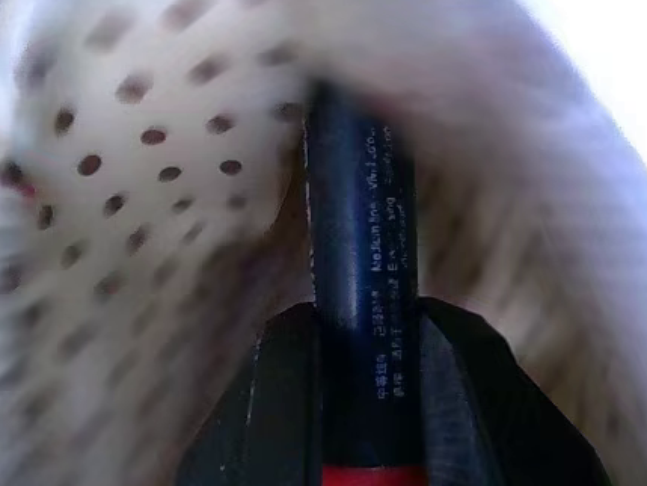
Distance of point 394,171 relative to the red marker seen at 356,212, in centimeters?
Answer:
0.8 centimeters
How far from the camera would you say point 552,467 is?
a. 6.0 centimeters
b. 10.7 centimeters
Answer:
a
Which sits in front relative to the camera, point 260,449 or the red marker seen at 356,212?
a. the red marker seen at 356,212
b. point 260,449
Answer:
b
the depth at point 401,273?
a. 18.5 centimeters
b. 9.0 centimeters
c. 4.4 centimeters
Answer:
b
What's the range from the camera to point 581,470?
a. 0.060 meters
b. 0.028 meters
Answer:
a
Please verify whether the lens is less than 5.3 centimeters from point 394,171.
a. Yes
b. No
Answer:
b
